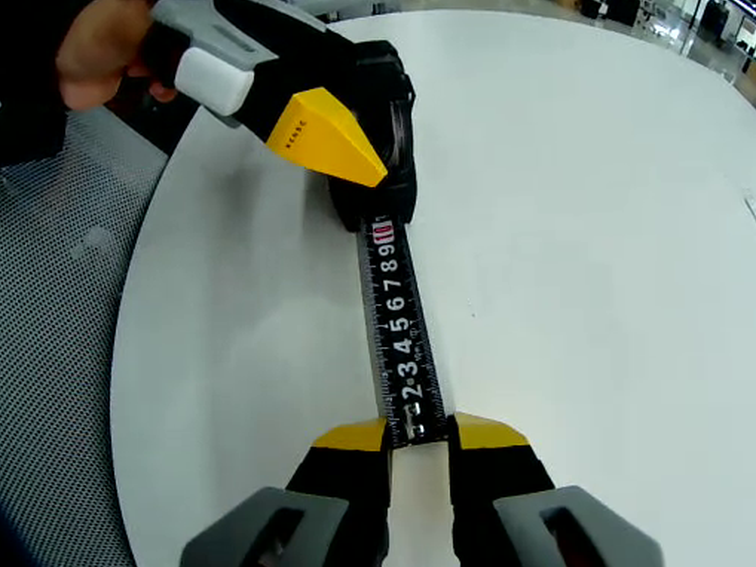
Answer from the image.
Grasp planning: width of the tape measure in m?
0.023
